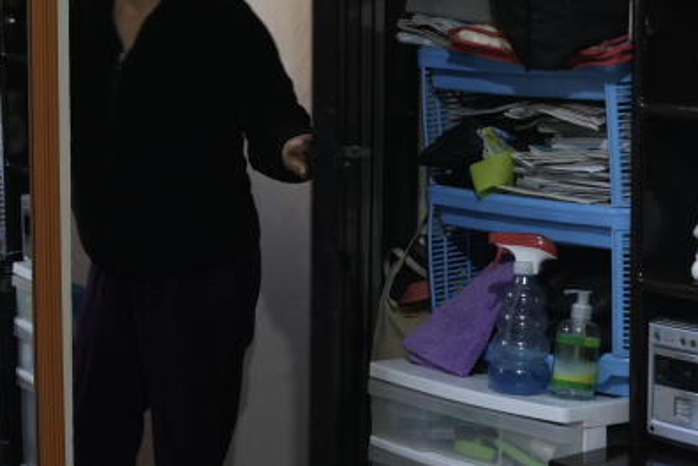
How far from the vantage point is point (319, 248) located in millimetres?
3088

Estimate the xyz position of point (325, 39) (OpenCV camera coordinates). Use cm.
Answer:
(-4, -34, 303)

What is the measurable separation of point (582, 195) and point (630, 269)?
0.18 m

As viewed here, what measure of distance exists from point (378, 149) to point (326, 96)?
153 millimetres

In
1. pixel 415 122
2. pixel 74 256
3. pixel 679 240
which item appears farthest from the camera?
pixel 74 256

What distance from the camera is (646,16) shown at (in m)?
2.67

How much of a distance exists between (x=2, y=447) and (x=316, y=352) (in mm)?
798

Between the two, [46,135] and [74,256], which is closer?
[46,135]

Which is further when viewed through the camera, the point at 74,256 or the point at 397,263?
the point at 74,256

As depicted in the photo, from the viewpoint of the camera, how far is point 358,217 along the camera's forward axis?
311cm

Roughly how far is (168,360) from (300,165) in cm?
49

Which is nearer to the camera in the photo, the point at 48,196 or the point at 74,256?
the point at 48,196

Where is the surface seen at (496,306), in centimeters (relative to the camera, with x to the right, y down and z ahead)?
(25, 13, 296)

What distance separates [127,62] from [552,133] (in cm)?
88

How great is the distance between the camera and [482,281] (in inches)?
118

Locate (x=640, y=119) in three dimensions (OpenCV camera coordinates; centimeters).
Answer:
(45, -18, 268)

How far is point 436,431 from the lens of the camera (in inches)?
118

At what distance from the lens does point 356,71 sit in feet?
10.1

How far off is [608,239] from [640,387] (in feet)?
0.93

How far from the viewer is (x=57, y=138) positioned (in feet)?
10.1

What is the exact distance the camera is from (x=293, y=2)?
12.4 feet

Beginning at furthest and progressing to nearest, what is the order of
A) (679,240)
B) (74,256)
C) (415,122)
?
(74,256) → (415,122) → (679,240)

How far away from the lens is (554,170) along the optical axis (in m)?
2.97
